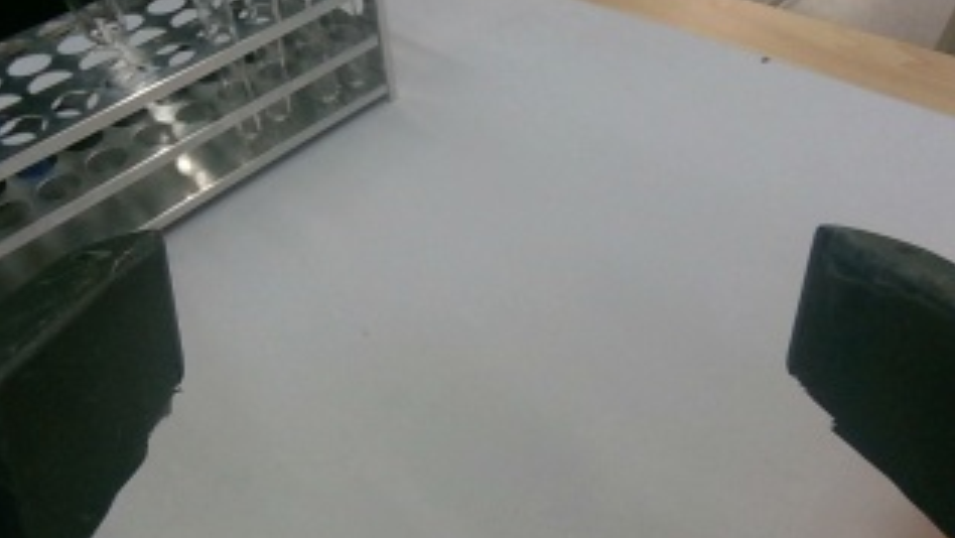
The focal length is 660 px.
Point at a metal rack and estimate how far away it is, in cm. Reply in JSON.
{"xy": [22, 155], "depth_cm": 25.1}
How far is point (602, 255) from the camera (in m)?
0.28
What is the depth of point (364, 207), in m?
0.32
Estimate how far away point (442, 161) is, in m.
0.34
